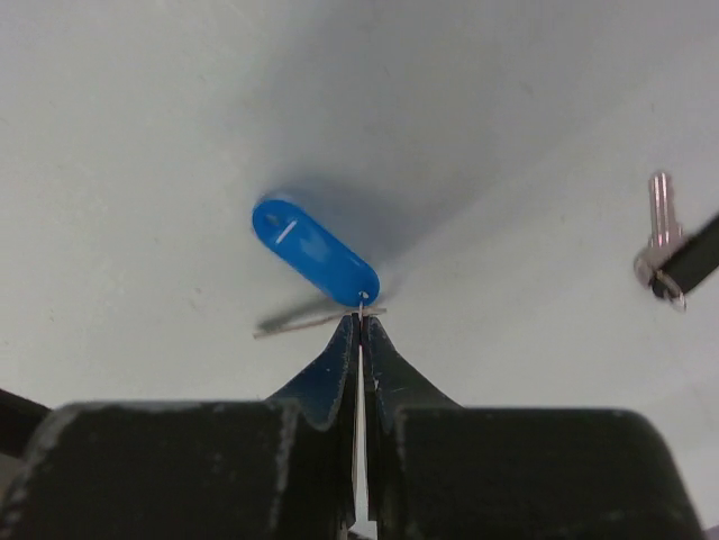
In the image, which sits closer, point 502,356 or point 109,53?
point 109,53

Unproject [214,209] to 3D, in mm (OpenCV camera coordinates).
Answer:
(-49, -20, 142)

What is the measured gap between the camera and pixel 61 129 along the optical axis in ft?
0.398

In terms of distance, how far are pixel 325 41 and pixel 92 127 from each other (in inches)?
2.73

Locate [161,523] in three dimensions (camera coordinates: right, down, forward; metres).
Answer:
(-0.014, 0.017, 0.029)

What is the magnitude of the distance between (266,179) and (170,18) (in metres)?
0.048

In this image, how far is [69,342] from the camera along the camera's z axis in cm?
17.1

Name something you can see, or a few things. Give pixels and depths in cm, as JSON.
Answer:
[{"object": "blue key", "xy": [315, 251], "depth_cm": 14.8}]

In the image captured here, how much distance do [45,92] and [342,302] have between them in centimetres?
10.8

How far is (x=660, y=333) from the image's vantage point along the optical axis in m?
0.206

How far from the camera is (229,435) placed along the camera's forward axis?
3.3 cm

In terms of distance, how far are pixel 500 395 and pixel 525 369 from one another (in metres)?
0.021

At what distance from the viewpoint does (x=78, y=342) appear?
17.1 centimetres

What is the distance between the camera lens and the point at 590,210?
158 mm

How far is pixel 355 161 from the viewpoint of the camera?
0.448 feet

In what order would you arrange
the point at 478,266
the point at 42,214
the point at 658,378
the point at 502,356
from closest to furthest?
the point at 42,214 → the point at 478,266 → the point at 502,356 → the point at 658,378

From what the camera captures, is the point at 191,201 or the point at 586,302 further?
the point at 586,302

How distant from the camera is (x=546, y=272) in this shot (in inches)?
6.85
